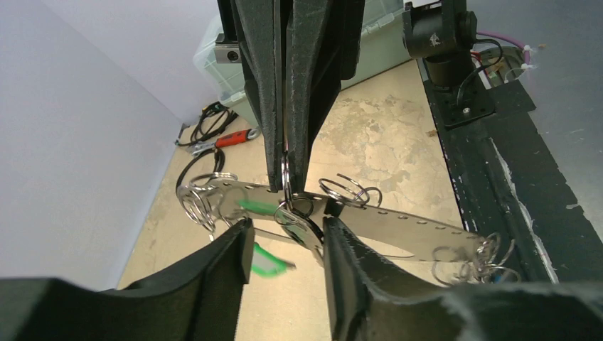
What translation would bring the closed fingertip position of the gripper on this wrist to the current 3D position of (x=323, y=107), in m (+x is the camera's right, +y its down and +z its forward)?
(0.017, -0.056, 0.001)

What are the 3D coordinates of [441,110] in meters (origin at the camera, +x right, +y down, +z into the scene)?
(0.211, -0.098, 0.475)

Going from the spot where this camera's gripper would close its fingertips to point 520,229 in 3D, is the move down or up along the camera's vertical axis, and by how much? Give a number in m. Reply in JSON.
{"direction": "down", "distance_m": 0.038}

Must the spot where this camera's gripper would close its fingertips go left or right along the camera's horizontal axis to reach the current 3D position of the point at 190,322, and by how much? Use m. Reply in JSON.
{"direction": "left", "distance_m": 0.016}

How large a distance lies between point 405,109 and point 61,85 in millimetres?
780

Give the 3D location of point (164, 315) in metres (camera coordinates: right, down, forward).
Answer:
(-0.024, 0.024, 0.052)

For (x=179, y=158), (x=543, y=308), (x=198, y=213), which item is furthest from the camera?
(x=179, y=158)

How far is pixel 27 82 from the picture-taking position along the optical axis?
0.655m

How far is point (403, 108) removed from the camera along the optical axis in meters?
0.533

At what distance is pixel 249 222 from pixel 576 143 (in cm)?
40.4

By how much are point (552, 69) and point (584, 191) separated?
195 mm

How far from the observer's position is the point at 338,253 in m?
0.105

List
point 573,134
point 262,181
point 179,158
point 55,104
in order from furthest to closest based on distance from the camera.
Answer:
1. point 179,158
2. point 55,104
3. point 262,181
4. point 573,134

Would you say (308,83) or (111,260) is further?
(111,260)

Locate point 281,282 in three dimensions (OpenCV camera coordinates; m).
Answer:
(-0.036, 0.163, 0.456)

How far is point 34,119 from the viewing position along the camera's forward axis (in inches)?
25.59

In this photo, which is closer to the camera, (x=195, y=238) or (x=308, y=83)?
(x=308, y=83)

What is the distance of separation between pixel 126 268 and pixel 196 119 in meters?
0.510

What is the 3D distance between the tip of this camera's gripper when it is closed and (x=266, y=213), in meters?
0.014

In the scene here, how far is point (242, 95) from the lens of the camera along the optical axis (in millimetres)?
629

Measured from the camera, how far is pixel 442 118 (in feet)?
1.524

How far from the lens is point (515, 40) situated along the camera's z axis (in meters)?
0.477

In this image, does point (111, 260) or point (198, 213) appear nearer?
point (198, 213)

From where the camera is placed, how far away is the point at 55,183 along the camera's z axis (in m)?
0.650

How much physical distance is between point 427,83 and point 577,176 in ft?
0.882

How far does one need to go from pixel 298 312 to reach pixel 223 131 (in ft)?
1.810

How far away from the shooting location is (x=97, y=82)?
2.602 feet
